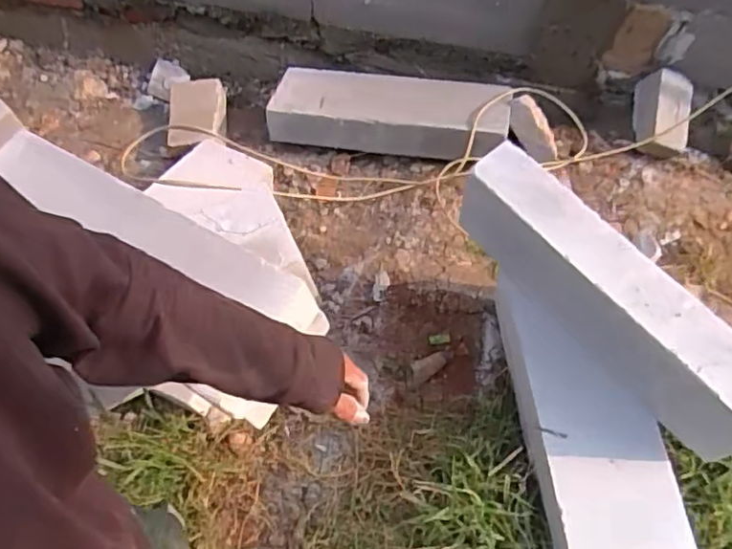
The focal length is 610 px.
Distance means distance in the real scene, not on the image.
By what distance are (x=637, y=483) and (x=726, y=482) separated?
0.741 ft

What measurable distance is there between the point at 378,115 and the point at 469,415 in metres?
0.733

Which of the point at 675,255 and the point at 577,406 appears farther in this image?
the point at 675,255

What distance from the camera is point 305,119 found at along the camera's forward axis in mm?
1511

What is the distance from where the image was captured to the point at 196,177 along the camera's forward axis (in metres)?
1.491

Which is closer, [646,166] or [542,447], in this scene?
[542,447]

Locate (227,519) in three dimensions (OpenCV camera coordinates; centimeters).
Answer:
(-27.2, 48.0, 119.9)

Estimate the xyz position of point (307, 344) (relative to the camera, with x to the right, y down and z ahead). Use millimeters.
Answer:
(-56, 67, 584)

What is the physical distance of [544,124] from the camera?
1.483 meters

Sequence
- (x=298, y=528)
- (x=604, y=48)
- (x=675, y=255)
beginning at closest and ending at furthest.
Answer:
(x=298, y=528)
(x=675, y=255)
(x=604, y=48)

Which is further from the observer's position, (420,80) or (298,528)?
(420,80)

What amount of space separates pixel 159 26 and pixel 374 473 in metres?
1.303

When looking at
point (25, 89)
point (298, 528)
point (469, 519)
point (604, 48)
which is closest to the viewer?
point (469, 519)

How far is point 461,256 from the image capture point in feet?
4.532

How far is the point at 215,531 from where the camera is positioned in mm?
1187

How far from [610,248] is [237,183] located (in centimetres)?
85.8

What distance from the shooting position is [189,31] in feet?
5.467

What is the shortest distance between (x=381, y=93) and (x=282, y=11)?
34.0 cm

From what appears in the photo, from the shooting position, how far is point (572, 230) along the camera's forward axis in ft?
3.239

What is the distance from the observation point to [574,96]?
1.624 metres

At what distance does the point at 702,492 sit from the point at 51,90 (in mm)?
1872

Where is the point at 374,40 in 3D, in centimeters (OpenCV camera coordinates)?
(2.2, -60.4, 158.4)

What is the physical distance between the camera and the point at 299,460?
1.233 metres
